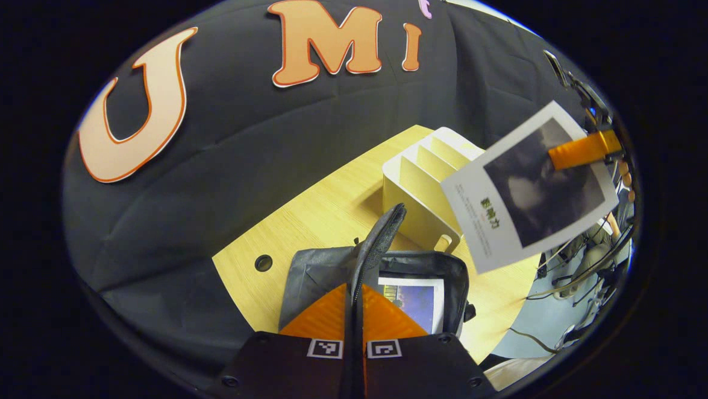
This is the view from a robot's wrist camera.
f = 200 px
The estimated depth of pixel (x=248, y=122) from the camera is 33.6 centimetres.
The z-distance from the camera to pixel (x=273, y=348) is 5.1 centimetres.
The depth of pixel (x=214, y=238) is 44.9 centimetres.
